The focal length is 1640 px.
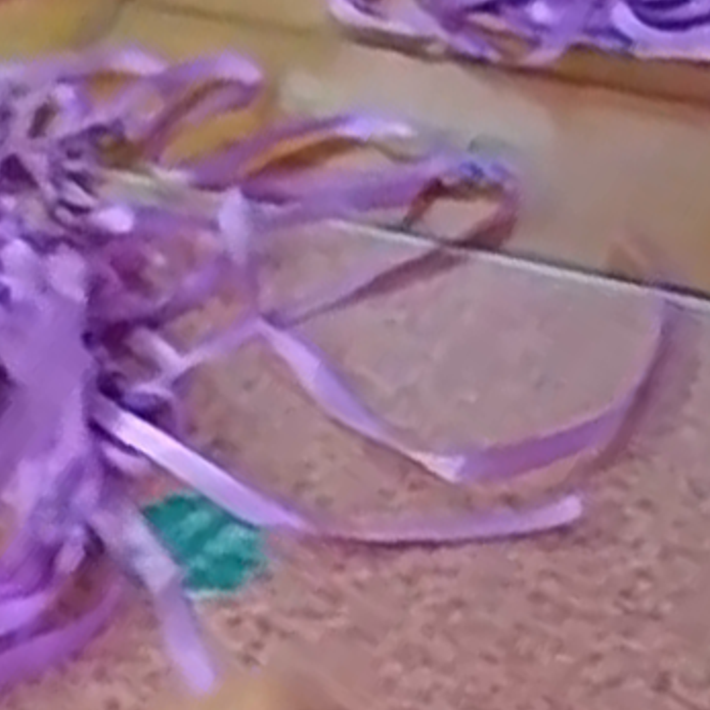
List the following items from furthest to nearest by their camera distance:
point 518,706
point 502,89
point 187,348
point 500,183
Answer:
point 502,89 → point 500,183 → point 187,348 → point 518,706

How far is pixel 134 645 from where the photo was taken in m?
0.464

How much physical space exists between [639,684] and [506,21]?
0.384 metres

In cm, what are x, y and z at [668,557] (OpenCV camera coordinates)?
(9.1, 5.9, 48.5)

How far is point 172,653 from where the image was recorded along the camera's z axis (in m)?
0.461

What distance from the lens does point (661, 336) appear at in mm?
570

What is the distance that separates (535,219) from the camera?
0.638 meters

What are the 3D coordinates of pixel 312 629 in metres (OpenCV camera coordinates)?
(-0.012, 0.079, 0.472)

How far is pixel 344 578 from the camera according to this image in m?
0.486

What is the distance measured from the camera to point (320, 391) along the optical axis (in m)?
0.551

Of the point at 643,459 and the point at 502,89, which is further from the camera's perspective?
the point at 502,89

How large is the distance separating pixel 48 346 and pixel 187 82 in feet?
0.695

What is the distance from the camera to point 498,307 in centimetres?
58.3

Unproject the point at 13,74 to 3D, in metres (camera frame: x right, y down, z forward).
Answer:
(-0.154, -0.127, 0.733)

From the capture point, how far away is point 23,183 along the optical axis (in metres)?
0.656

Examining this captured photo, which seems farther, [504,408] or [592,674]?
[504,408]

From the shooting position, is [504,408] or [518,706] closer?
[518,706]

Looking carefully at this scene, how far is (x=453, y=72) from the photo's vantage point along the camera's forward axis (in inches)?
29.38

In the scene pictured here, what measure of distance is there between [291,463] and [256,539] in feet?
0.131

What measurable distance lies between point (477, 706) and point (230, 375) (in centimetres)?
16.3

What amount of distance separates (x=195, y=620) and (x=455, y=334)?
6.00 inches

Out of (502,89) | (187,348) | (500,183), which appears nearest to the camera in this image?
(187,348)

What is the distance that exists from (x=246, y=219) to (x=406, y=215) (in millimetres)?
63
